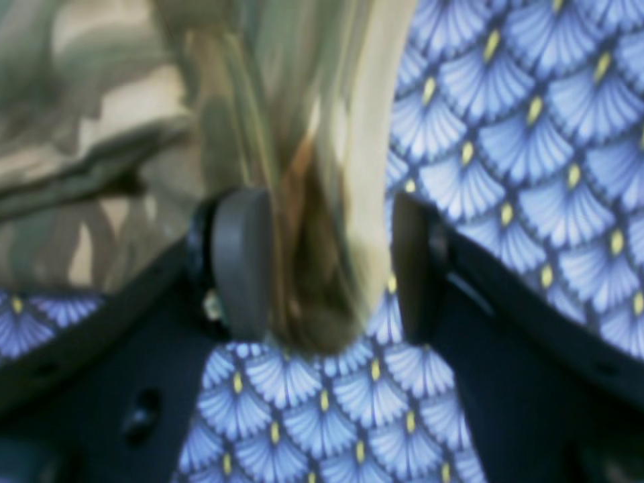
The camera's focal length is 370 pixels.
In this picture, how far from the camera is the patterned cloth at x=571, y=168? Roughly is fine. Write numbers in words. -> fourteen centimetres
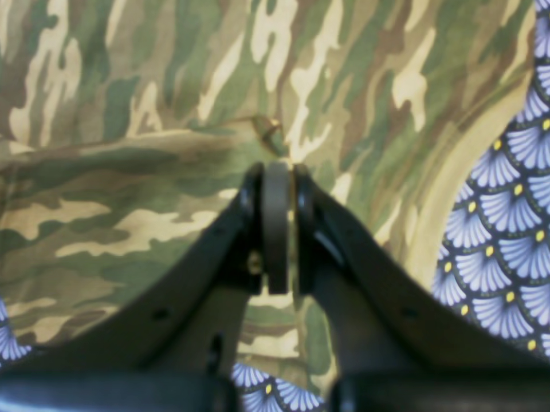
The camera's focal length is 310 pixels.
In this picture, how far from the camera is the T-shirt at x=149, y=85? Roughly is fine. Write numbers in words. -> twenty centimetres
